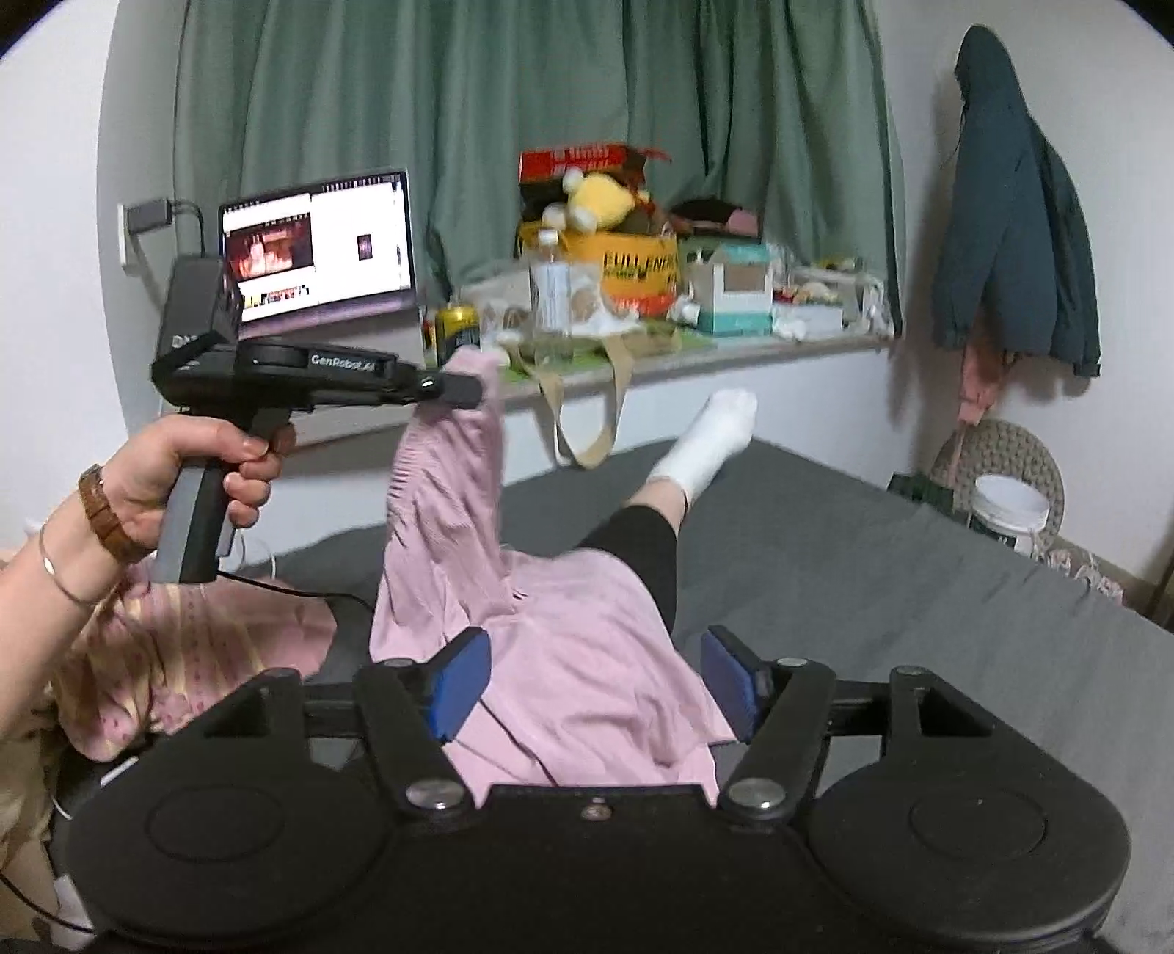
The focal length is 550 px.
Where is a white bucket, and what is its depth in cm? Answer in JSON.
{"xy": [1009, 508], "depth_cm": 113.7}
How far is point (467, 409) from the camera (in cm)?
28.8
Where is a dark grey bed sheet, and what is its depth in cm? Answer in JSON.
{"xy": [817, 564], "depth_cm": 60.8}
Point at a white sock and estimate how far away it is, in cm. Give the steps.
Pixel: (719, 432)
Endpoints: (689, 427), (728, 458)
Apparent size = √((728 - 689)² + (458 - 427)²) = 50 px
True size ≈ 6.8 cm
Distance = focal length × true size / apparent size = 550 × 6.8 / 50 = 74.8 cm
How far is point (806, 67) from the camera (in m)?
1.049
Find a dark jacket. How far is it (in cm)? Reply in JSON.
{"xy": [1017, 253], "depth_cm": 91.7}
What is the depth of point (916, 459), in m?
1.657
